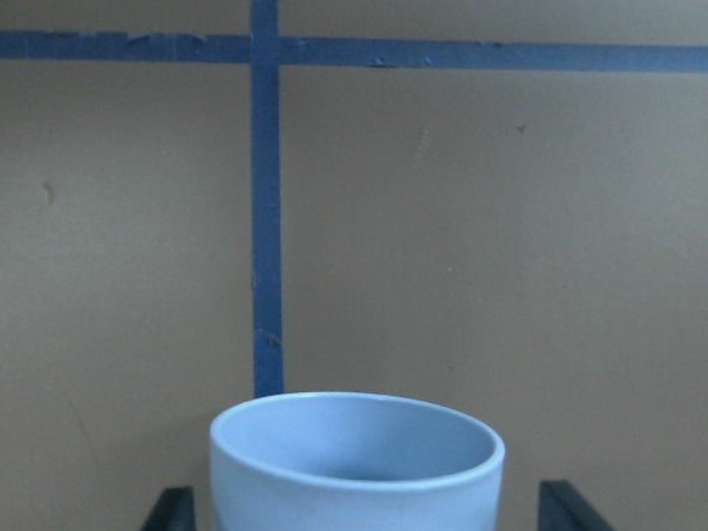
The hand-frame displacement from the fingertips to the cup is 0.6cm left, 1.8cm up and 3.2cm back.
